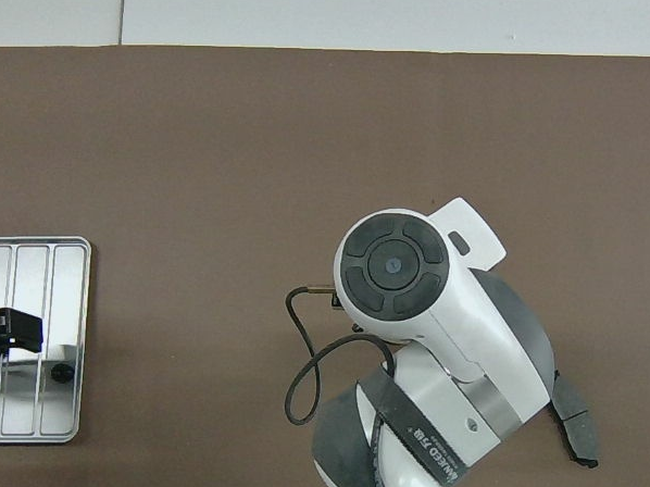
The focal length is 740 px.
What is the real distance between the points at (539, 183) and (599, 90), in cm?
14.3
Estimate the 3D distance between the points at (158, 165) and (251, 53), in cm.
18.3
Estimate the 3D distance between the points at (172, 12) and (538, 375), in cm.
73.0
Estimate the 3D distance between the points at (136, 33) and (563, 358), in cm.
66.5
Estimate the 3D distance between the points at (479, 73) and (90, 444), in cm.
64.2
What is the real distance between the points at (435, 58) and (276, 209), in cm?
27.5
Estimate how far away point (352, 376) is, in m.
0.878
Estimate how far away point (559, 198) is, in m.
0.900
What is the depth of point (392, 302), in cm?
46.6
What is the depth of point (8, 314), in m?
0.745
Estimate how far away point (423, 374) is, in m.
0.504
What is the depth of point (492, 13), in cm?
94.1
